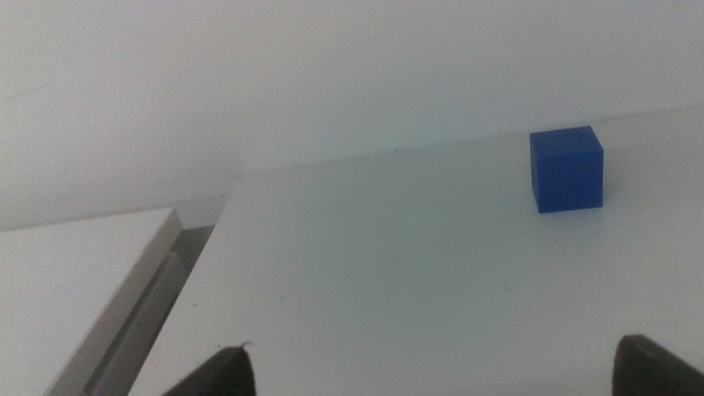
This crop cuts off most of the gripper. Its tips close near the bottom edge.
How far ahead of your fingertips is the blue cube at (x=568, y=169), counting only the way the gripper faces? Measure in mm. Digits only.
334

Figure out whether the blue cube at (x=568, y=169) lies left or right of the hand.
right

